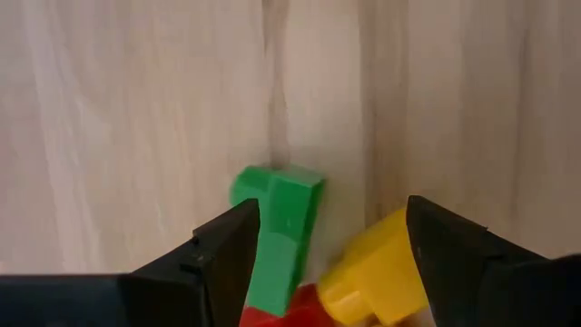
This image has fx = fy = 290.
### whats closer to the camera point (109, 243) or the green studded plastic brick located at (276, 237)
the green studded plastic brick located at (276, 237)

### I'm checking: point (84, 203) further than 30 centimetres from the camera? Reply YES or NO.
NO

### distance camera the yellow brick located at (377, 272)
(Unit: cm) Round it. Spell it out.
twelve centimetres

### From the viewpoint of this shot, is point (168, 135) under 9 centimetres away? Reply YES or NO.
NO

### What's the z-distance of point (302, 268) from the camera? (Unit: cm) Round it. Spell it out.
fifteen centimetres

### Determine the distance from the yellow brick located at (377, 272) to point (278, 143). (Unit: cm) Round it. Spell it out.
eight centimetres

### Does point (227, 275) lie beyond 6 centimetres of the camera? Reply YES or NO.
YES

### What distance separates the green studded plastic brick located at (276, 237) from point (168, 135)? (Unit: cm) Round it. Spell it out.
eight centimetres

